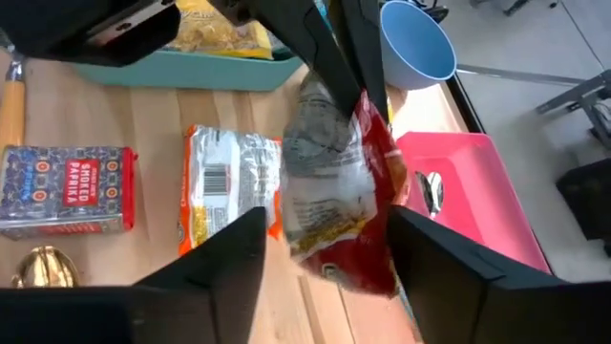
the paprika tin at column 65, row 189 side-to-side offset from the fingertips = 19 cm left.
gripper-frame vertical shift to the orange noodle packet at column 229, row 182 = 6 cm down.
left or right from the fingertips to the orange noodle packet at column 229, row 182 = Left.
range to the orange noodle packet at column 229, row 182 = 29 cm.
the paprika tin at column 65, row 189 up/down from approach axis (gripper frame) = 4 cm down.
